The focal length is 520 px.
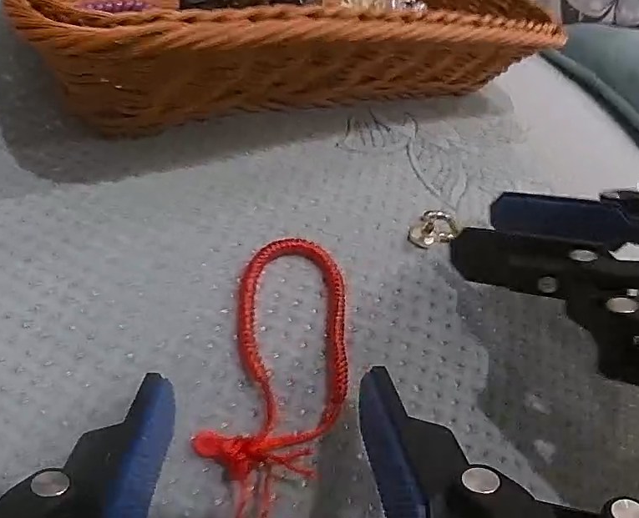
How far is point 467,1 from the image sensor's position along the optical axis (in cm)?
30.4

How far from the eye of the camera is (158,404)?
0.11m

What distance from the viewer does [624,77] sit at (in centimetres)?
41.4

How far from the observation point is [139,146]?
187mm

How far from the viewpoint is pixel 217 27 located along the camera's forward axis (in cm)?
14.0

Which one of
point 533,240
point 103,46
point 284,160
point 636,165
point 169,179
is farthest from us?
point 636,165

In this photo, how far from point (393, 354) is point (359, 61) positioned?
127mm

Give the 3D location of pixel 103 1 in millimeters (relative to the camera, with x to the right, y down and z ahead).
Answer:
(-110, -136, 227)

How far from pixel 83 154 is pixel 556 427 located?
0.20 metres

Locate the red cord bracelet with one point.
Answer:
[295, 324]

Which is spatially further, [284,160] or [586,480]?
[284,160]

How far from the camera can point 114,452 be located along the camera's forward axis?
0.09 metres

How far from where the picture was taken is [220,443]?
121 millimetres

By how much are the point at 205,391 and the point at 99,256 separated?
5.6 cm

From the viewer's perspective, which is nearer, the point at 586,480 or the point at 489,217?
the point at 586,480

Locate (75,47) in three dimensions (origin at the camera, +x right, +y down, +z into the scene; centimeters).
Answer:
(-6.7, -6.0, 12.3)

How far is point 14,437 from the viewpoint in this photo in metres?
0.11

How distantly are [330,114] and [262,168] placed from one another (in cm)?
5.7
